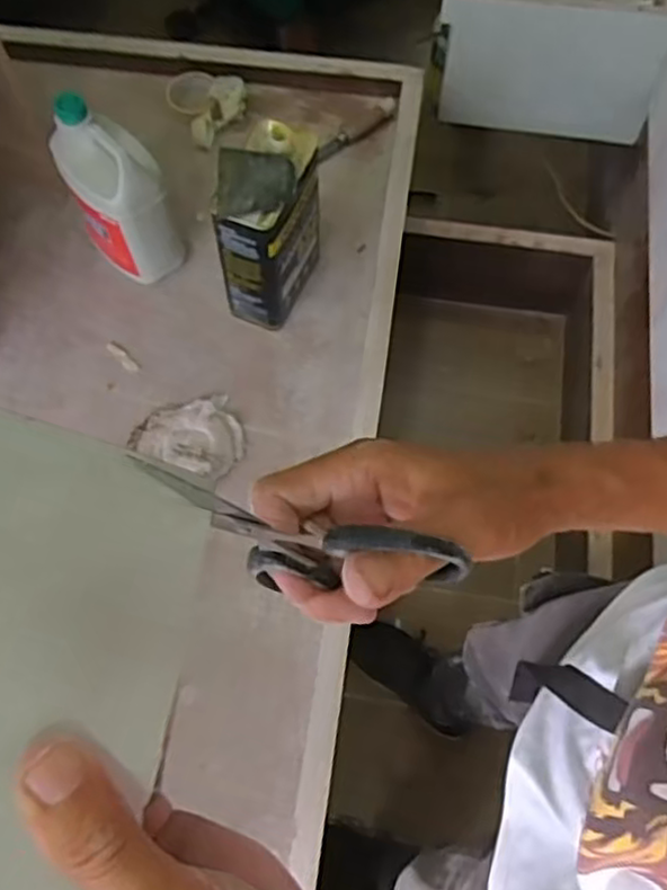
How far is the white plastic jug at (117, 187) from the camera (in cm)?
110.7
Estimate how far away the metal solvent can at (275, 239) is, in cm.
107.0
